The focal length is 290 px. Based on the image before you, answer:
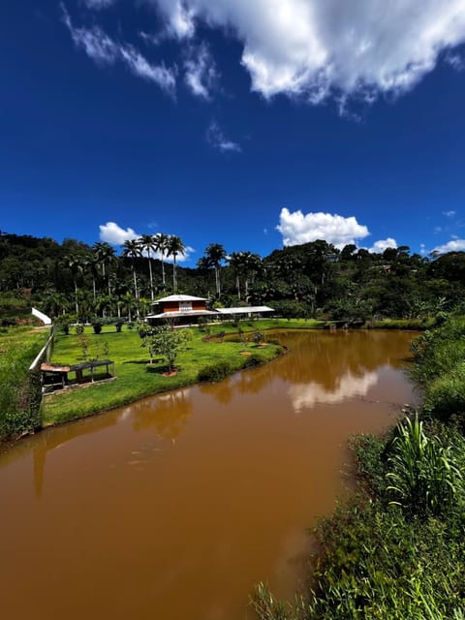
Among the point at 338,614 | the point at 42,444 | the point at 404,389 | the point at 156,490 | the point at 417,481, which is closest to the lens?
the point at 338,614

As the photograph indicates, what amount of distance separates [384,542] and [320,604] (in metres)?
1.28

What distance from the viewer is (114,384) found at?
46.5 ft

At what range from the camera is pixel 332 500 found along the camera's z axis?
20.6 ft

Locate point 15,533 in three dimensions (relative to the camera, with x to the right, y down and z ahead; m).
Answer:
(-4.51, 4.63, 5.93)

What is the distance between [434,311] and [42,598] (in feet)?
133

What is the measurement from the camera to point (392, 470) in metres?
5.74

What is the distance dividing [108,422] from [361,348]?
2128 centimetres

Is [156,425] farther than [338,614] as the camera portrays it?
Yes

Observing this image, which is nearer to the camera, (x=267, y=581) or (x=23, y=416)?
(x=267, y=581)

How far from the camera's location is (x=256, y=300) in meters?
56.3

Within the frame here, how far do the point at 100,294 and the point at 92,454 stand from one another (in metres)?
51.7

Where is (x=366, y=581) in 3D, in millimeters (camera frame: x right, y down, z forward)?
(1479, 2995, 3148)

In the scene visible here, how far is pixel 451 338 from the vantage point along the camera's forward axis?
48.5 ft

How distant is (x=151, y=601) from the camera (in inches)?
173

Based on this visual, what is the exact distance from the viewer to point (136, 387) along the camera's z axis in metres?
13.7

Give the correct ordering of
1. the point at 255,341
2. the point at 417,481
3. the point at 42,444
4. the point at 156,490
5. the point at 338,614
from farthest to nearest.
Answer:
the point at 255,341 > the point at 42,444 > the point at 156,490 > the point at 417,481 > the point at 338,614

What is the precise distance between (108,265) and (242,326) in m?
40.9

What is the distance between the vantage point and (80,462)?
331 inches

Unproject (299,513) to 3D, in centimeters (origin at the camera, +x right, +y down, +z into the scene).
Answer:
(141, 428, 600)

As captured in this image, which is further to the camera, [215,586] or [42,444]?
[42,444]

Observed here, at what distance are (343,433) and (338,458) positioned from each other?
1601mm

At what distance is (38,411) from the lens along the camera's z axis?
33.9ft
